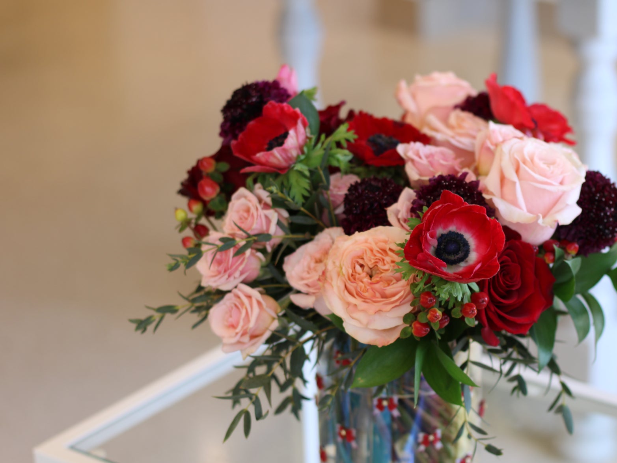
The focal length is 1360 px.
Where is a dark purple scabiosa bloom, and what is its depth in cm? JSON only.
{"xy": [595, 215], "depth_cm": 99.2}
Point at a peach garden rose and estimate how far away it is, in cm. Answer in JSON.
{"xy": [368, 285], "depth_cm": 93.9}
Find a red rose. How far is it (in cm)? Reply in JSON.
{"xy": [517, 289], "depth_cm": 95.8}
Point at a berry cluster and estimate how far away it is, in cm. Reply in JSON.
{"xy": [440, 314], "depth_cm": 92.7}
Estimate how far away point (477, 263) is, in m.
0.907
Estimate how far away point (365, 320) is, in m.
0.942
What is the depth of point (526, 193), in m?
0.958
